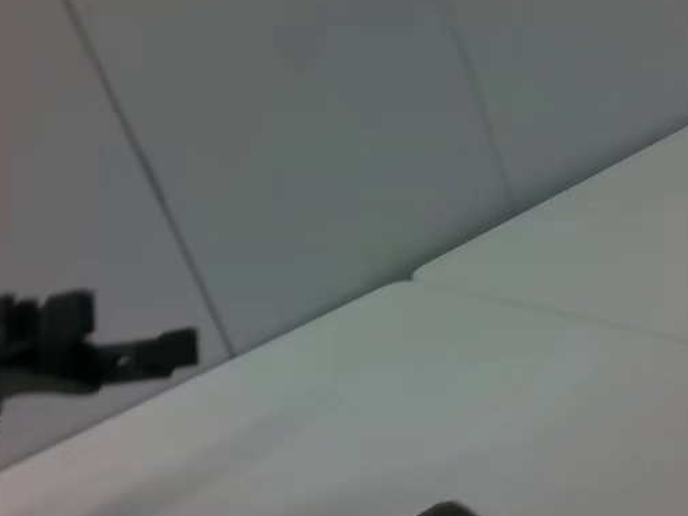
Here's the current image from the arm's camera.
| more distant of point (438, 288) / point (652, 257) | point (438, 288) |
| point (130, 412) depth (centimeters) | 78.0 |
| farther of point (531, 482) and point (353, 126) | point (353, 126) |
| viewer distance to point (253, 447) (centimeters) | 62.1 |
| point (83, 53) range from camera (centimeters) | 74.8 |
